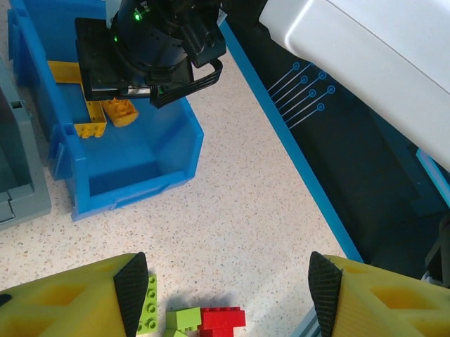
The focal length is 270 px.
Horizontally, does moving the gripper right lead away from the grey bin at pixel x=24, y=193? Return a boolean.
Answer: True
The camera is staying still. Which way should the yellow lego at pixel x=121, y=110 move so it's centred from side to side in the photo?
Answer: Right.
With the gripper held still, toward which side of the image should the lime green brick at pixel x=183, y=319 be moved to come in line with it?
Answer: Right.
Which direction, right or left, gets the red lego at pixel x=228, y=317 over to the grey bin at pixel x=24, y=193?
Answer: Left.
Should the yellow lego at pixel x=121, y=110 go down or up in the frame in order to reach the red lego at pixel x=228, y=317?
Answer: Down.
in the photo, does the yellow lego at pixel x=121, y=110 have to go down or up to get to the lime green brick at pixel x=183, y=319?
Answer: Down.
